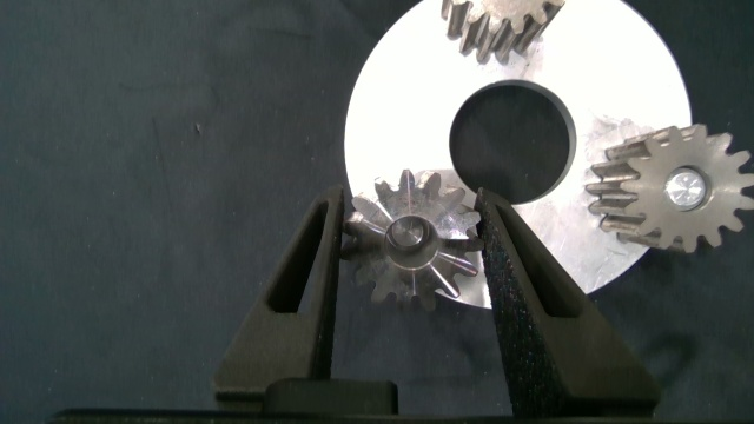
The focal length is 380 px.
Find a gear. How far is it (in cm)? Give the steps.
Location: (672, 186)
Edges: (661, 131), (682, 249)
Apparent size = sqrt((682 - 661)**2 + (249 - 131)**2) = 120 px
True size ~ 4.1 cm
Distance = focal length * true size / apparent size = 380 * 4.1 / 120 = 13.0 cm
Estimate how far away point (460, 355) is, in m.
0.170
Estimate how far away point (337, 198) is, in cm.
10.9
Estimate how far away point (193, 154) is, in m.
0.175
